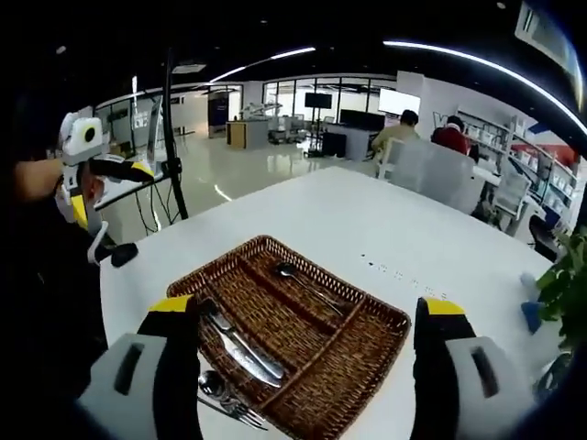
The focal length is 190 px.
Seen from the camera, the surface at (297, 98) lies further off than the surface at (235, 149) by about 77 cm.
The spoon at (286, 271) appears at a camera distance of 38 cm.
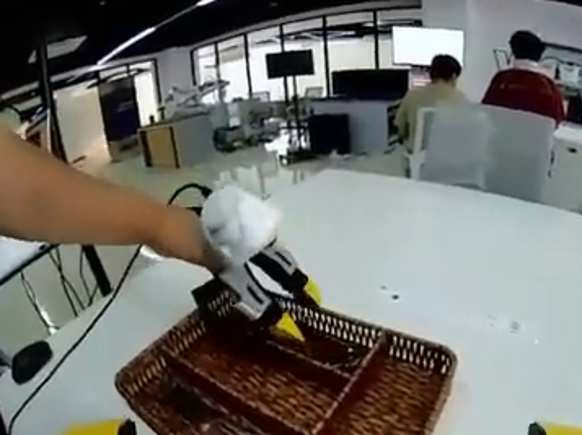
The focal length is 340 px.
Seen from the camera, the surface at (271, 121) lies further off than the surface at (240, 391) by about 557 cm.
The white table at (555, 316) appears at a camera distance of 44 cm.
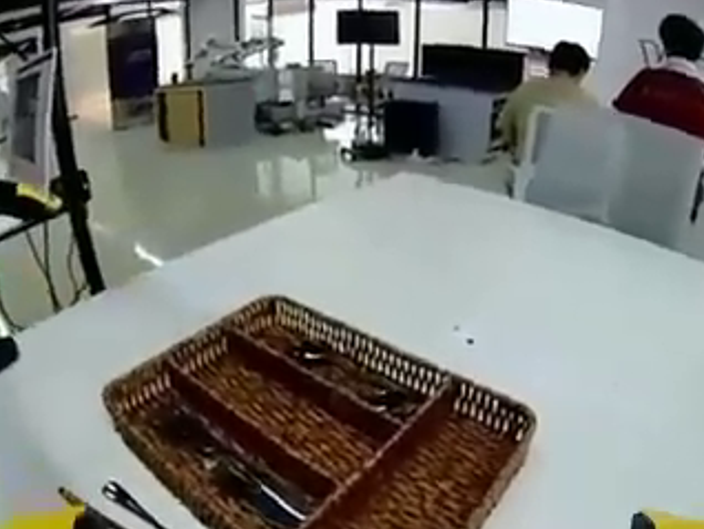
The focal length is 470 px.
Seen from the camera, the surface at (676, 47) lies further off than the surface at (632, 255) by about 81 cm.
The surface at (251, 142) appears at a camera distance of 531 cm.
